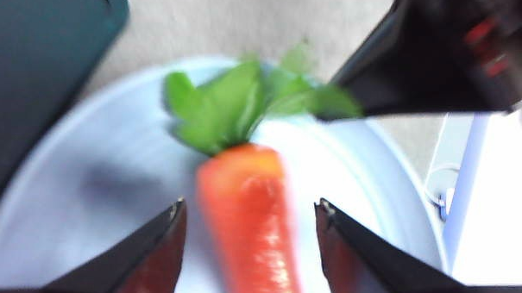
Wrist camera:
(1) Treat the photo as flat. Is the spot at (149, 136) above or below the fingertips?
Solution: above
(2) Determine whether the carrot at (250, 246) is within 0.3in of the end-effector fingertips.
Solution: no
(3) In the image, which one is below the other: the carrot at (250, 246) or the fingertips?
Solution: the carrot at (250, 246)
